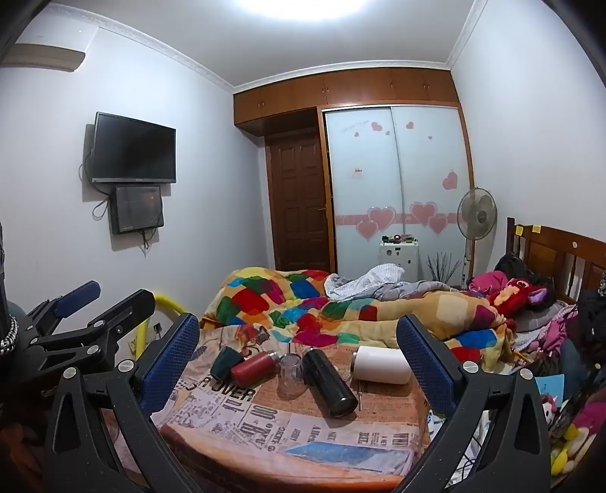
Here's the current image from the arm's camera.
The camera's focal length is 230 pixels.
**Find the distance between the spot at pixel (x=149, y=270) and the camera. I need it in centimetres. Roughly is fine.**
139 cm

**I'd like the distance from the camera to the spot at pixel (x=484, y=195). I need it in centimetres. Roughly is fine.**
138 cm

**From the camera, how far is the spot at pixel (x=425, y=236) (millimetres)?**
2070 mm

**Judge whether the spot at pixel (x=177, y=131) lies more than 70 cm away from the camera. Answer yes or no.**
yes

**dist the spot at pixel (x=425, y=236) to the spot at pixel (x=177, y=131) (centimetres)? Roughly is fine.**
248 cm

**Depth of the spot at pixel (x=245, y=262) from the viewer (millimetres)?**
2743 mm

